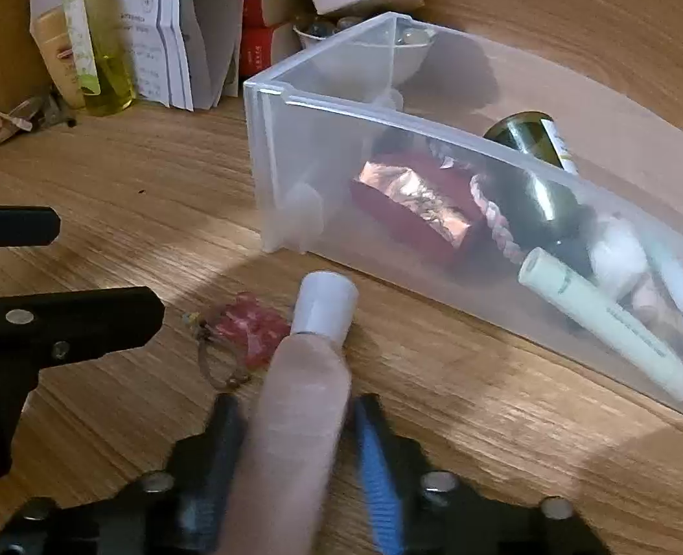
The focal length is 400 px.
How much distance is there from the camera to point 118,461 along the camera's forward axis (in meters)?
0.11

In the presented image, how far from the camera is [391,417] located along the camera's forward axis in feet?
0.42

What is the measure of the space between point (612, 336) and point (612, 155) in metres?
0.15

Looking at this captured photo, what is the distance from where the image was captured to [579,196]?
100 mm

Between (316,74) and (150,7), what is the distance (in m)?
0.17

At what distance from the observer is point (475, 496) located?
0.07 meters

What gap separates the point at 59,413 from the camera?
0.11m

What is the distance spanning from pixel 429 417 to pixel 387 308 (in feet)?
0.16

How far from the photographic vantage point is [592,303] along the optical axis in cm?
12.4

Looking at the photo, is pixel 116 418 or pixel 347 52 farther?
pixel 347 52

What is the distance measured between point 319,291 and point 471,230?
0.06 metres

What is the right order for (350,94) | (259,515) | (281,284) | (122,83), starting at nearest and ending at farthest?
1. (259,515)
2. (281,284)
3. (350,94)
4. (122,83)

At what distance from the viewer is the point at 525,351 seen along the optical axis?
14.9cm

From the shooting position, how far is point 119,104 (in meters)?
0.28

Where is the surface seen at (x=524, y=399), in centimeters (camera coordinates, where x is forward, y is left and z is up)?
(13.5, -7.0, -4.4)

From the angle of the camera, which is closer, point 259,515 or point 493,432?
point 259,515

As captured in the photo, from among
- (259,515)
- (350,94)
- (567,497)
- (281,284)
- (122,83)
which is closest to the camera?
(259,515)

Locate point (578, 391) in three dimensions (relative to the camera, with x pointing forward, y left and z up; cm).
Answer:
(13.8, -9.8, -4.3)

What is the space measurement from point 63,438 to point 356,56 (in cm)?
20.9

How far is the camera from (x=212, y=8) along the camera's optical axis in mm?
220

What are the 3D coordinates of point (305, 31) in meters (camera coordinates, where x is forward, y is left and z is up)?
(0.262, 0.021, 0.186)

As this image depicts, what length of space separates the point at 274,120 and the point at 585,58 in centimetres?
29.4

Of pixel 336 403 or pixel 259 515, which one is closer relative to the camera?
pixel 259 515
